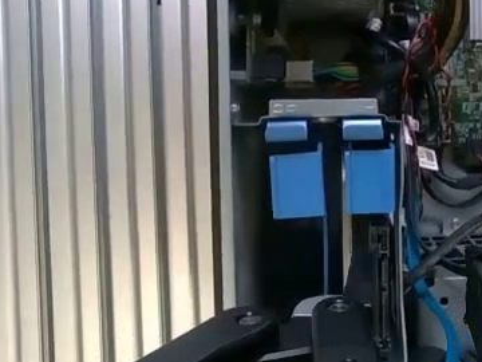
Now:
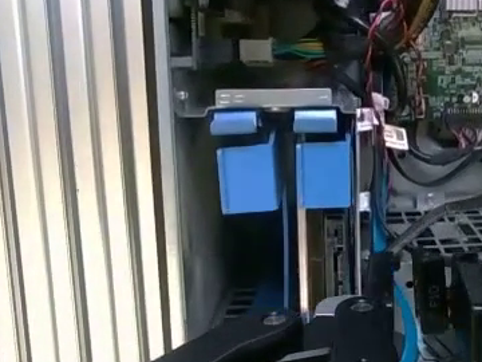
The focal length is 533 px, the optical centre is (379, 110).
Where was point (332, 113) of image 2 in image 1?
[378, 122]
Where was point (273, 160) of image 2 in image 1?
[321, 167]
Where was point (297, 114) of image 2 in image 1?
[345, 123]
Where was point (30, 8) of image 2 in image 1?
[76, 40]
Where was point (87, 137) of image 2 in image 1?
[124, 163]
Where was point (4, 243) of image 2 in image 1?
[39, 267]
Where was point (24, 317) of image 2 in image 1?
[54, 343]
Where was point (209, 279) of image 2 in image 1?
[250, 292]
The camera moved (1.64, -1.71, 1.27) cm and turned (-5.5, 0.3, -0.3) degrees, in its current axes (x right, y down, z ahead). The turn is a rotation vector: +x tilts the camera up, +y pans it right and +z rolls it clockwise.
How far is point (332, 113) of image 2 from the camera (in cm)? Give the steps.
In image 1: (378, 122)
Lens distortion: small
With the camera's turn undone = (378, 122) rotated by (5.5, -0.3, 0.3) degrees = (375, 71)
Parallax in x = 375 - 332 = 43 px
Pixels from centre = 375 - 379 = -4 px
Depth = (focal length * move right - pixels from centre * move ahead) / parallax = (533 * 1.64 - (-4) * 1.27) / 43 = (874.12 - (-5.08)) / 43 = 879.2 / 43 = 20.4 cm
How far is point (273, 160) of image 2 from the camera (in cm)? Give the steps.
In image 1: (321, 167)
Lens distortion: small
With the camera's turn undone = (321, 167) rotated by (5.5, -0.3, 0.3) degrees = (318, 115)
Parallax in x = 318 - 273 = 45 px
Pixels from centre = 318 - 379 = -61 px
Depth = (focal length * move right - pixels from centre * move ahead) / parallax = (533 * 1.64 - (-61) * 1.27) / 45 = (874.12 - (-77.47)) / 45 = 951.59 / 45 = 21.1 cm
